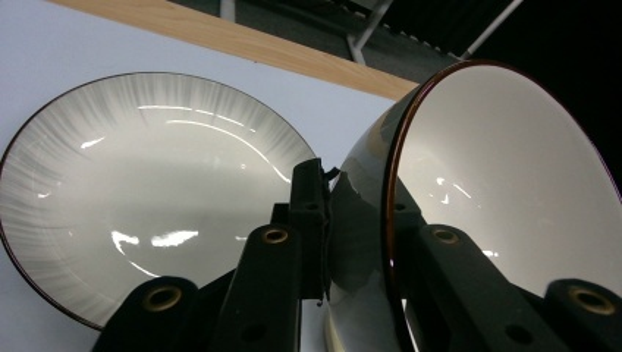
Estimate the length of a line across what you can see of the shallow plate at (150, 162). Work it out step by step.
Actual size ~ 17.2 cm
Opposite edges: (45, 298), (221, 83)
Size in pixels = sqrt((221 - 45)**2 + (298 - 83)**2) = 278 px
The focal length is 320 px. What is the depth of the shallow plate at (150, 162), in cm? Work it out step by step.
Distance from the camera = focal length * actual size / size in pixels = 320 * 17.2 / 278 = 19.8 cm
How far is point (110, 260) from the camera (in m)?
0.167
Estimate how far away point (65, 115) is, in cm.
18.2
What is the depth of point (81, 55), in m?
0.241
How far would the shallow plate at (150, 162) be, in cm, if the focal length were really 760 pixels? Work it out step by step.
Distance from the camera = focal length * actual size / size in pixels = 760 * 17.2 / 278 = 47.0 cm
